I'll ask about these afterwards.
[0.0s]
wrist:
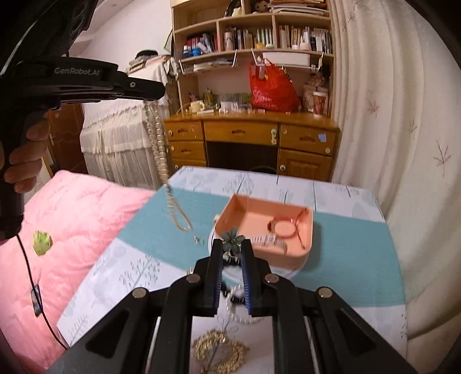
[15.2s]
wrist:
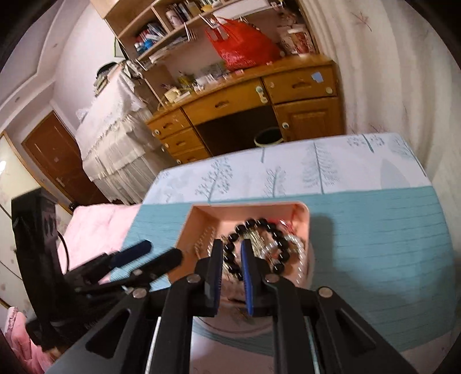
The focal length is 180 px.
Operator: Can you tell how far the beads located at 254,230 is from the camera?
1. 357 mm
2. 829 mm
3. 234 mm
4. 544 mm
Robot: 3
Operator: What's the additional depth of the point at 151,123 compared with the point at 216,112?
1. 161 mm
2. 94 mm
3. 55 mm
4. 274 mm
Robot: 1
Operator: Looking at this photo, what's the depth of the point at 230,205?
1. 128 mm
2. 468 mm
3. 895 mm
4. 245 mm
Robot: 4
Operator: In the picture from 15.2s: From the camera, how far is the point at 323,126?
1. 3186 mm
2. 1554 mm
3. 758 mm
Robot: 3
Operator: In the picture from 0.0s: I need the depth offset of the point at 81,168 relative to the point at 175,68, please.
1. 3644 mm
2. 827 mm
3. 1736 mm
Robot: 2
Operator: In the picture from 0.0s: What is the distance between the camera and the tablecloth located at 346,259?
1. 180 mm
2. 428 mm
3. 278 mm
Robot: 3
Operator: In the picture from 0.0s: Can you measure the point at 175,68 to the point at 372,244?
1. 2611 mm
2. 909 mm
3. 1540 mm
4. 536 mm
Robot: 3
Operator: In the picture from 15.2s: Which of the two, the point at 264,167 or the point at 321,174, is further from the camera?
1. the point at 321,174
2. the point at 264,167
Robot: 2
